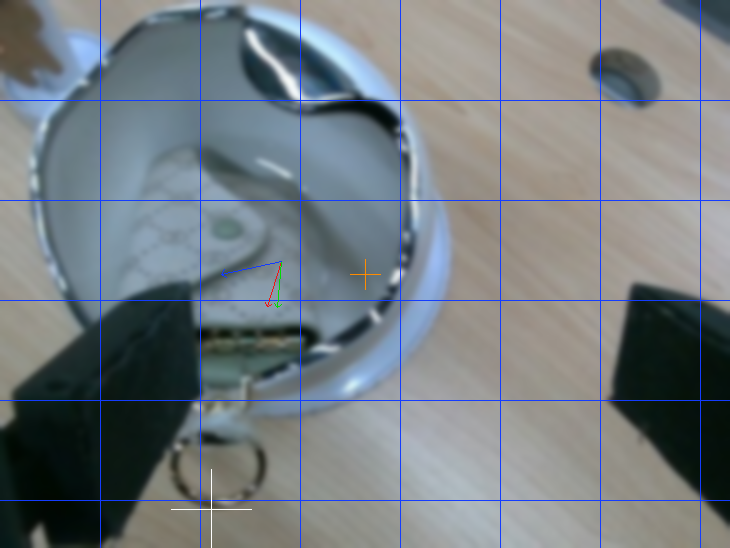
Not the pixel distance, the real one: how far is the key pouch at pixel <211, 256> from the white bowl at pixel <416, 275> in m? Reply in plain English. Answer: Going straight from the key pouch at pixel <211, 256> to the white bowl at pixel <416, 275> covers 0.066 metres.
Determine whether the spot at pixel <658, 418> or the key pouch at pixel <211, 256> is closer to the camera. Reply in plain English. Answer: Checking the spot at pixel <658, 418> against the key pouch at pixel <211, 256>, the one with less depth is the spot at pixel <658, 418>.
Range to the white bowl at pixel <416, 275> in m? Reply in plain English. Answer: The photo places the white bowl at pixel <416, 275> at a depth of 0.158 metres.
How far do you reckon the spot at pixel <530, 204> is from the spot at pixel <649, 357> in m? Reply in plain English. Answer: The distance from the spot at pixel <530, 204> to the spot at pixel <649, 357> is 0.209 metres.
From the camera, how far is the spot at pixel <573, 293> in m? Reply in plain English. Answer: The spot at pixel <573, 293> appears at a camera distance of 0.263 metres.
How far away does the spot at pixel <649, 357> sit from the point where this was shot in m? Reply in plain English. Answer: Measured from the camera, the spot at pixel <649, 357> is 0.083 metres away.
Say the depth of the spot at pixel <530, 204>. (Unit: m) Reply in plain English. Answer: The distance from the camera to the spot at pixel <530, 204> is 0.280 metres.
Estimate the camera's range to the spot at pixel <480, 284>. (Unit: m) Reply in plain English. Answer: From the lens, the spot at pixel <480, 284> is about 0.258 metres away.
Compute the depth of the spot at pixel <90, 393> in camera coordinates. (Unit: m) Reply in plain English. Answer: The distance between the camera and the spot at pixel <90, 393> comes out to 0.060 metres.
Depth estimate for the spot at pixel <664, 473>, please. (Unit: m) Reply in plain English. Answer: The spot at pixel <664, 473> sits 0.235 metres from the camera.
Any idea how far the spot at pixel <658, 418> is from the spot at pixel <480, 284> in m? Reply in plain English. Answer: The spot at pixel <480, 284> lies at a distance from the spot at pixel <658, 418> of about 0.177 metres.
